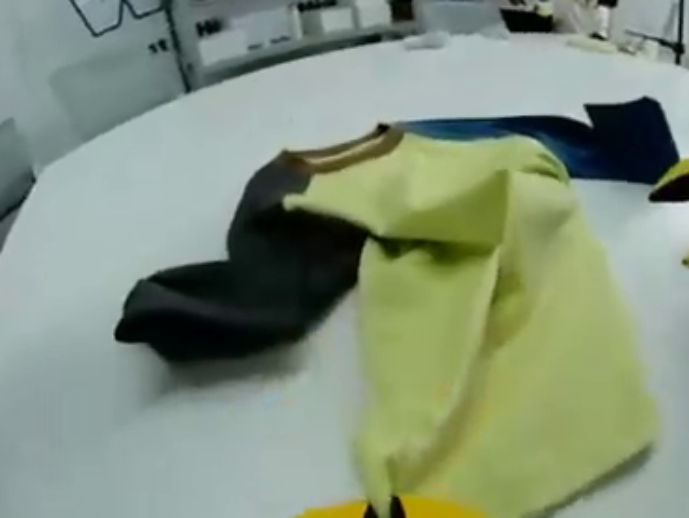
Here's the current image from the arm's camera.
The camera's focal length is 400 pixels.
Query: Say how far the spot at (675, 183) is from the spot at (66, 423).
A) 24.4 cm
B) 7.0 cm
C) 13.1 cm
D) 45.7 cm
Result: D)
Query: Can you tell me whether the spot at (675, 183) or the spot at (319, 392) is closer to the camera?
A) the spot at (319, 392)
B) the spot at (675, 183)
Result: A)
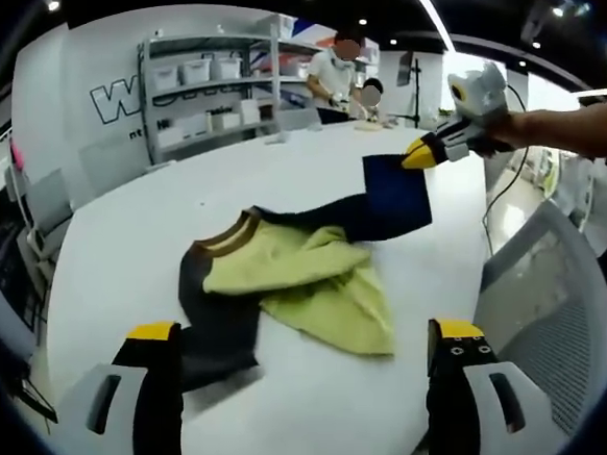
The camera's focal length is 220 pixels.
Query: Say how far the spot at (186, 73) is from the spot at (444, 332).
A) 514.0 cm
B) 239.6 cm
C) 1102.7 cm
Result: B)
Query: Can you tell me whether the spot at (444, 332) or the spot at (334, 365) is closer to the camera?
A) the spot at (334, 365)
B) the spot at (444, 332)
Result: B)
